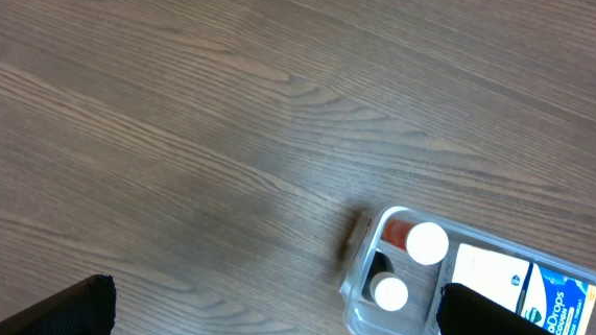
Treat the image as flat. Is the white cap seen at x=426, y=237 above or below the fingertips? above
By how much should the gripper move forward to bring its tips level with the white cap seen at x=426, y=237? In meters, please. 0.156
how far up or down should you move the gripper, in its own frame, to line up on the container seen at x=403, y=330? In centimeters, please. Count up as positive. -27.7
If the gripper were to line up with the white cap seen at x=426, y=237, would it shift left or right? right
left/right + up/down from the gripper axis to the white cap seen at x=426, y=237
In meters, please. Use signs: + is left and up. (-0.124, -0.096)
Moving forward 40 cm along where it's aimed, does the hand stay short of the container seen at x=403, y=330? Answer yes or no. no
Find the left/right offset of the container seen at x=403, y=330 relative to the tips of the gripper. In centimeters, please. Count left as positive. -15.5
